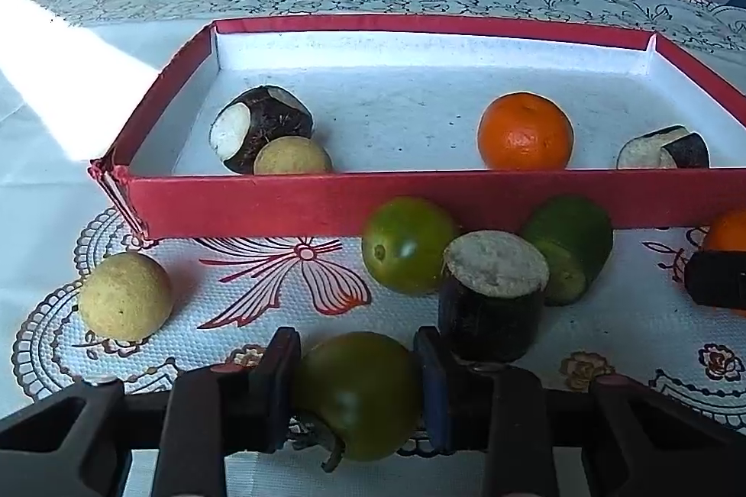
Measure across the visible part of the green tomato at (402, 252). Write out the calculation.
True size ≈ 3.1 cm
Edge pixels: (388, 288), (424, 199)
Size in pixels = √((424 - 388)² + (288 - 199)²) = 96 px
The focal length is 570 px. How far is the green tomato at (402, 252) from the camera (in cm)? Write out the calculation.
Depth = focal length × true size / size in pixels = 570 × 3.1 / 96 = 18.4 cm
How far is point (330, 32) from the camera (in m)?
0.357
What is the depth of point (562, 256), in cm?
17.6
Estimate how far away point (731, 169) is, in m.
0.204
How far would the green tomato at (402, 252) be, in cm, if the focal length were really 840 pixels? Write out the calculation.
Depth = focal length × true size / size in pixels = 840 × 3.1 / 96 = 27.1 cm
